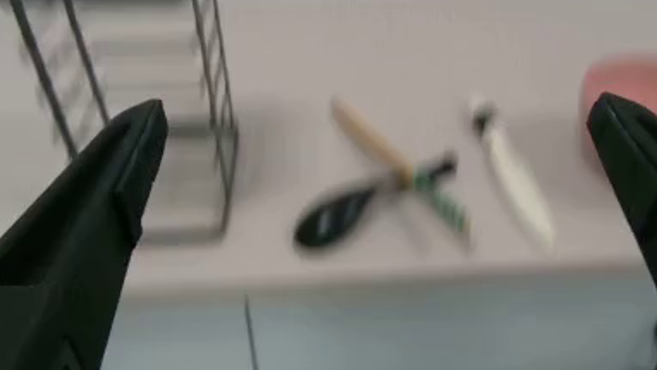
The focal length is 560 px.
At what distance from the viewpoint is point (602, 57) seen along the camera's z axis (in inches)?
26.48

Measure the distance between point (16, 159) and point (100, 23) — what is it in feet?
1.034

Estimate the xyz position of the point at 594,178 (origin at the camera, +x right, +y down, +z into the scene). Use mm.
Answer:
(230, -6, 487)

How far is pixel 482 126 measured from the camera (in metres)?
0.536

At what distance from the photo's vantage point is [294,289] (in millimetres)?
403

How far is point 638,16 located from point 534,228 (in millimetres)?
525

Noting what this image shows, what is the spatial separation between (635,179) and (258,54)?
618mm

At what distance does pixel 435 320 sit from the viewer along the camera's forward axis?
454 millimetres

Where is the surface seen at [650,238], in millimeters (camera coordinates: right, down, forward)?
(62, 10, 109)

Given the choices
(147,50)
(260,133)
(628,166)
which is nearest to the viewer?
(628,166)

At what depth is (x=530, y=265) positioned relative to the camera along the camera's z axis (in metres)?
0.409

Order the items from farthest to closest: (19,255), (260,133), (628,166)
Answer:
(260,133) > (628,166) > (19,255)

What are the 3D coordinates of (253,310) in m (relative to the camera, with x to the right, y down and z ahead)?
(-0.056, 0.093, 0.429)

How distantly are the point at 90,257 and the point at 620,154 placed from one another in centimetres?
10.5

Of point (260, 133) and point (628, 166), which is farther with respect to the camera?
point (260, 133)

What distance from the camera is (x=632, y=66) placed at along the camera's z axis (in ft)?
1.697

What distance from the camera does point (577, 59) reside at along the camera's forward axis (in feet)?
2.195

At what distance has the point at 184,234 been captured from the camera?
436 millimetres

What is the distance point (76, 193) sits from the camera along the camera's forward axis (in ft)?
0.334

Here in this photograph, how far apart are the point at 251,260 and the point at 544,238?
0.714 feet

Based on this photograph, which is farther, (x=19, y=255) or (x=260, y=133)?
(x=260, y=133)

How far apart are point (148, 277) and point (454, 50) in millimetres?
466

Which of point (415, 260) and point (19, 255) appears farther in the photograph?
point (415, 260)
